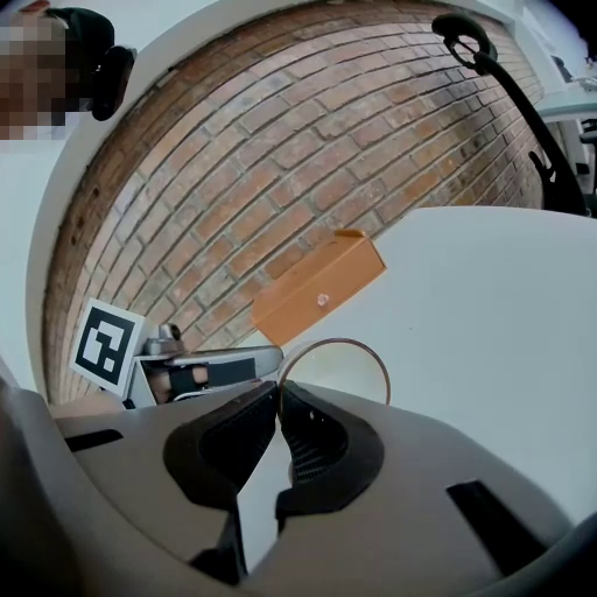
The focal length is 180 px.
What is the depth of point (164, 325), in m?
0.167
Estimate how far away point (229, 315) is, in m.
0.459
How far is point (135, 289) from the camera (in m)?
0.433
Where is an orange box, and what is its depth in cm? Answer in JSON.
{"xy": [338, 268], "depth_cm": 27.0}
